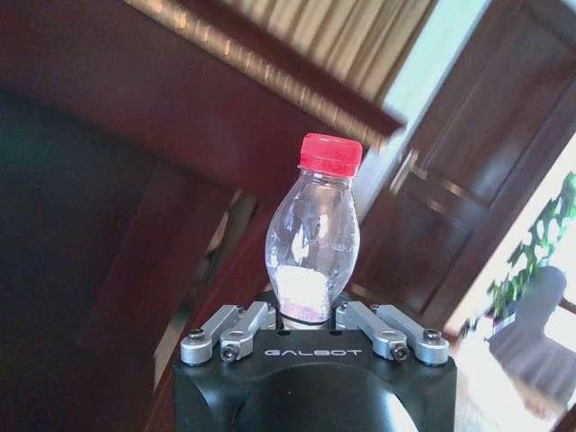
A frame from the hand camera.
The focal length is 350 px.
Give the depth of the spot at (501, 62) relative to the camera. approximately 154 centimetres
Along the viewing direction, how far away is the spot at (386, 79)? approximately 175 centimetres
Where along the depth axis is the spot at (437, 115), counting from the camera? approximately 158 centimetres
